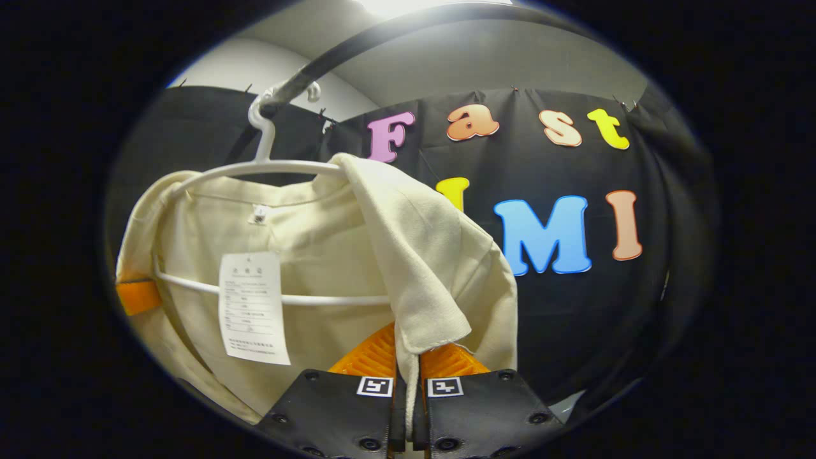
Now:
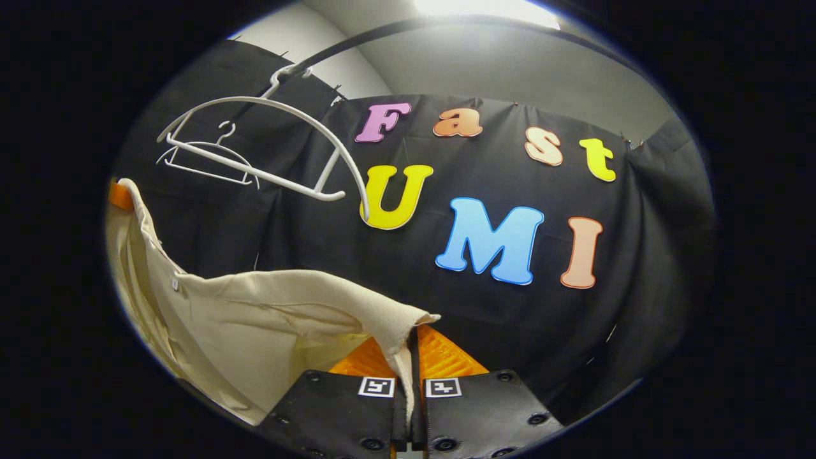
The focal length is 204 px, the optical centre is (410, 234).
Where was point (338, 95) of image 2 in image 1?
[326, 120]
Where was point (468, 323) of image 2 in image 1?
[544, 320]
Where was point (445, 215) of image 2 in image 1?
[492, 223]
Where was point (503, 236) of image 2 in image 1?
[554, 230]
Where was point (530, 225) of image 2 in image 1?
[576, 213]
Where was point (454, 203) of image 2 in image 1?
[497, 209]
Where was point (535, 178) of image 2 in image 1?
[565, 163]
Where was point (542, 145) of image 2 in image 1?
[558, 127]
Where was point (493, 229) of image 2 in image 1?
[544, 226]
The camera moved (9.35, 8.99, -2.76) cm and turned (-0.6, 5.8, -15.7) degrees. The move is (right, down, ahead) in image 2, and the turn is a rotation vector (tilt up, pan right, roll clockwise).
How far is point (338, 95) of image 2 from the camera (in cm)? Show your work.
Same point in image 1: (326, 120)
Lens distortion: too large to triangulate
Depth ≈ 99.9 cm
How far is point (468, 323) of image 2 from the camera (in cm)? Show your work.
Same point in image 1: (544, 320)
Lens distortion: too large to triangulate
Depth ≈ 55.7 cm
